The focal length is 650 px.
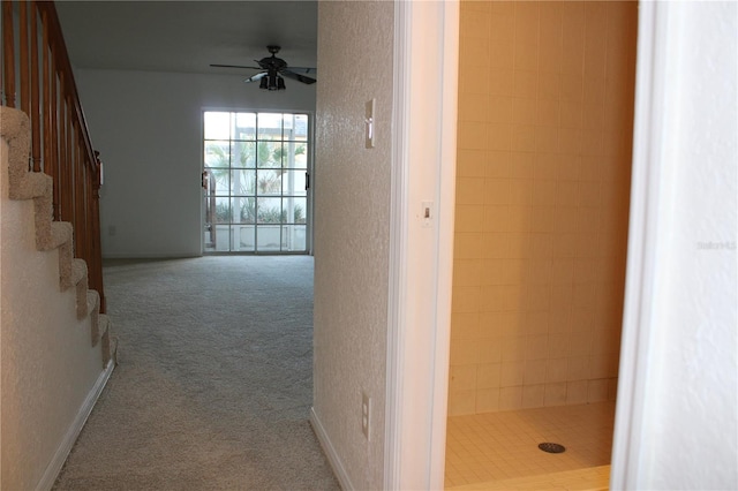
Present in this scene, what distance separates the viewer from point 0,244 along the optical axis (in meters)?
1.60

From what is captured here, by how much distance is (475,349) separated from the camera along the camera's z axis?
8.95 ft

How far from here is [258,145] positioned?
27.0 ft

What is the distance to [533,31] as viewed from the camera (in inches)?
104

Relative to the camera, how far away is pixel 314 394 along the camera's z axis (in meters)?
2.58

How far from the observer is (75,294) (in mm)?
2492

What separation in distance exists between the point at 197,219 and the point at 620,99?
629 cm

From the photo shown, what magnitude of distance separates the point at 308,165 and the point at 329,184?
616cm

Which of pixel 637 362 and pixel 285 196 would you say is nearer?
pixel 637 362

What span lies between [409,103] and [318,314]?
1.21 metres

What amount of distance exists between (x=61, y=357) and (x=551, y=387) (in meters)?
1.97

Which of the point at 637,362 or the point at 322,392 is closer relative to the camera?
the point at 637,362

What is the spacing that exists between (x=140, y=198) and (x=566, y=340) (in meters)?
6.44

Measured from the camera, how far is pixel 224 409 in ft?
9.02

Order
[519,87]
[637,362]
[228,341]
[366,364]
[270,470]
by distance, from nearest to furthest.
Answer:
1. [637,362]
2. [366,364]
3. [270,470]
4. [519,87]
5. [228,341]

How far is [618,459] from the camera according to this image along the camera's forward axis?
0.60 m

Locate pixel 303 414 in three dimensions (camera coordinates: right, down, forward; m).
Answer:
(-0.27, 0.71, 2.72)

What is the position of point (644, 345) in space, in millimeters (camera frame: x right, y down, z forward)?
(236, 86, 559)

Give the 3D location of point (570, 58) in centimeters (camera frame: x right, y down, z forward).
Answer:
(84, -78, 271)

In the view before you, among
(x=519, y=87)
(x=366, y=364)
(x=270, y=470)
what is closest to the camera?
(x=366, y=364)

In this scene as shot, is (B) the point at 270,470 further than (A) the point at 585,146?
No

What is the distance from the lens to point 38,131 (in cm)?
205

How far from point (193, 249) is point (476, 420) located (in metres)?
6.17
